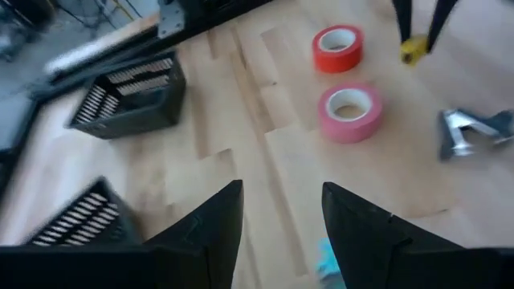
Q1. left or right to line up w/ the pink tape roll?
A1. Right.

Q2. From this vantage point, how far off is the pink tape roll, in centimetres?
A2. 24.8 cm.

